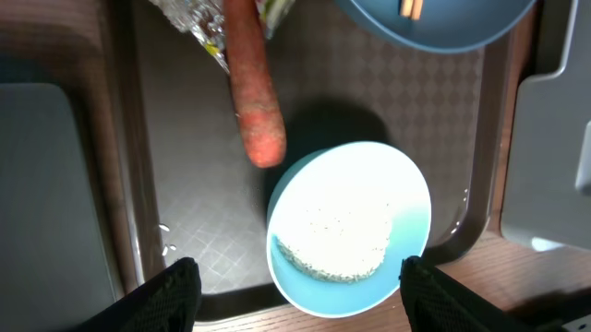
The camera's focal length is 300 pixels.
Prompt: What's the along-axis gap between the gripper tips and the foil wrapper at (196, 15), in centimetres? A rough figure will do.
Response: 12 centimetres ahead.

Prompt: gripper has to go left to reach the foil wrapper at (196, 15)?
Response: yes

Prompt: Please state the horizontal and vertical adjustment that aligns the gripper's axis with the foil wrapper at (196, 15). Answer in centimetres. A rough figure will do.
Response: Move the gripper 6 centimetres to the left and 8 centimetres up.

